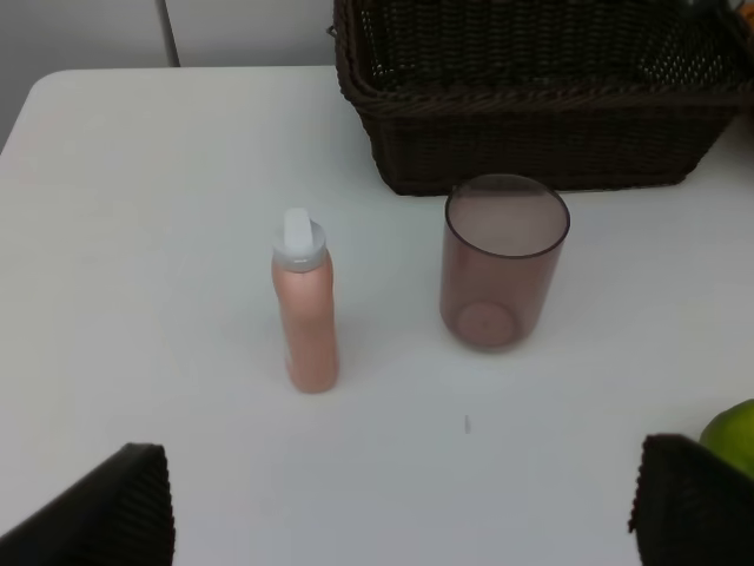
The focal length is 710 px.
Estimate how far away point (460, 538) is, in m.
0.382
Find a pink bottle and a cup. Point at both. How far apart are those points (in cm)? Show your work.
Pink bottle: at (306, 304), depth ≈ 38.0 cm
Cup: at (503, 261), depth ≈ 38.2 cm
Gap across the image ≈ 10.7 cm
Depth gap = 38.2 − 38.0 = 0.2 cm
Straight-line distance = √(gap across the image² + depth gap²) = √(10.7² + 0.2²) = 10.7 cm
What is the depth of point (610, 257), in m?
0.514
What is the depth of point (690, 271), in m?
0.505
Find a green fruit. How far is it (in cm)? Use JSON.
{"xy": [733, 430], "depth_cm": 36.5}
